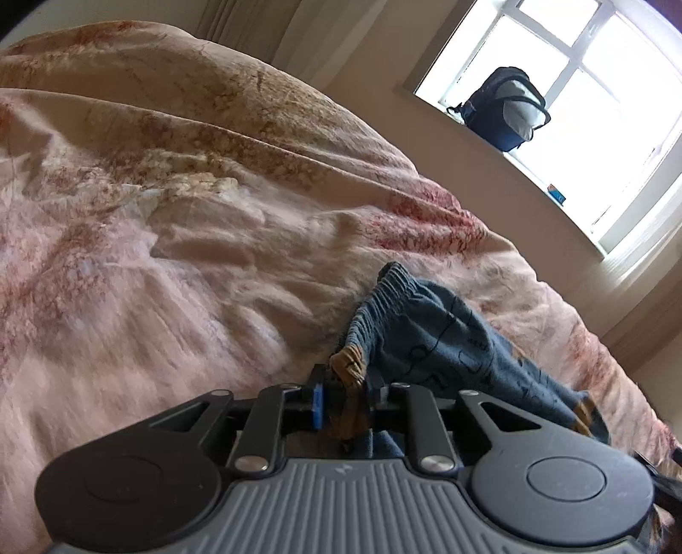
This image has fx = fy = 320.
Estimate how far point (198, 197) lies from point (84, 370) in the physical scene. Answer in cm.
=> 12.9 cm
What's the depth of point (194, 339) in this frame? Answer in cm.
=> 14.1 cm
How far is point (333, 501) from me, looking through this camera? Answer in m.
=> 0.049 m
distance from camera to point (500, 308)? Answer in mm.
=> 267 mm
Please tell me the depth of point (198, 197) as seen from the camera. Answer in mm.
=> 185 mm
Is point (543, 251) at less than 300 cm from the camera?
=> Yep
